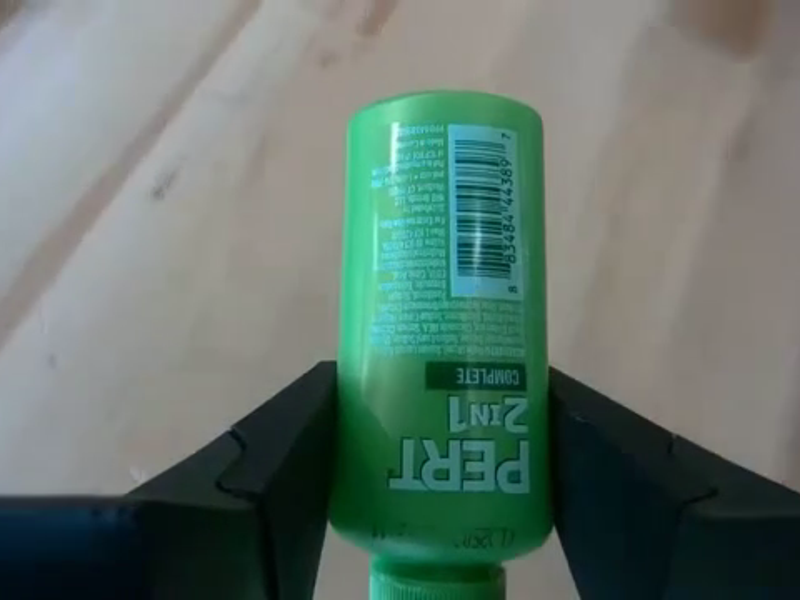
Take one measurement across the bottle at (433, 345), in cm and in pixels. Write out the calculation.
Physical size ~ 3.5 cm
Endpoints: (339, 345), (545, 345)
Size in the image = 545 - 339 = 206 px
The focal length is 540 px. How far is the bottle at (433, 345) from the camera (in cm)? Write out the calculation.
Depth = focal length * physical size / size in the image = 540 * 3.5 / 206 = 9.2 cm
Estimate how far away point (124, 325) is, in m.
0.157
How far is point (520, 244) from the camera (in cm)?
9.0
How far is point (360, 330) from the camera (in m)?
0.090
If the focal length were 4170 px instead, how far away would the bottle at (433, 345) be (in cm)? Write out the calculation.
Depth = focal length * physical size / size in the image = 4170 * 3.5 / 206 = 70.8 cm
